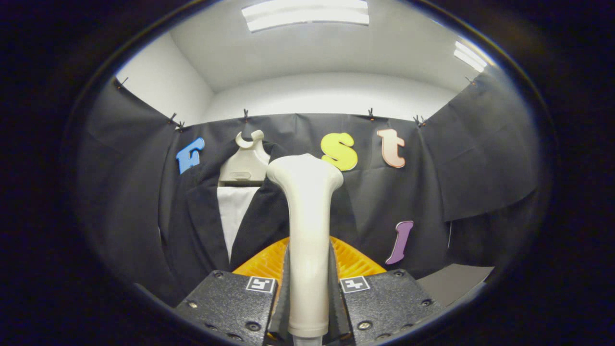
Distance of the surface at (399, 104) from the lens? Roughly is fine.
Approximately 46 in.
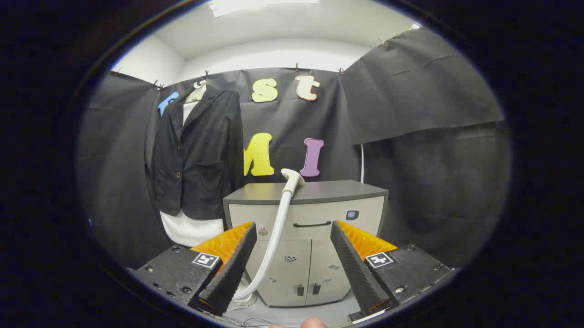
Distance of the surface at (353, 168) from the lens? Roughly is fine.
Approximately 39 in.
